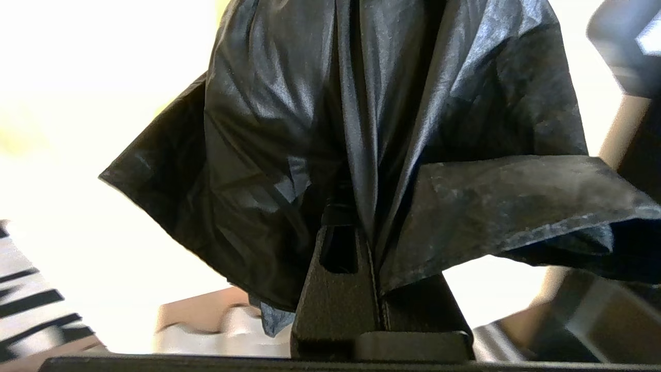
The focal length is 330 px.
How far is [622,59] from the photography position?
266mm

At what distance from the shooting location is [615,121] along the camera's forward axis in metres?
0.314

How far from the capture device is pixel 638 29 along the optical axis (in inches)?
9.72

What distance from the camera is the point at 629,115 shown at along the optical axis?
31.0 centimetres

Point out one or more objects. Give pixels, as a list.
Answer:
- fabric [361,103]

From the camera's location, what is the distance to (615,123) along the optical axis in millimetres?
316

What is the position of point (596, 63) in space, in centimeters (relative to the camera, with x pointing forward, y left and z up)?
(27.1, -22.0, 10.1)

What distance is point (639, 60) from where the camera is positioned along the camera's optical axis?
26.5 cm

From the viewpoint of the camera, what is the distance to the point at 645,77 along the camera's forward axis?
276mm

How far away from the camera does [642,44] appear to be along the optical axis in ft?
0.834
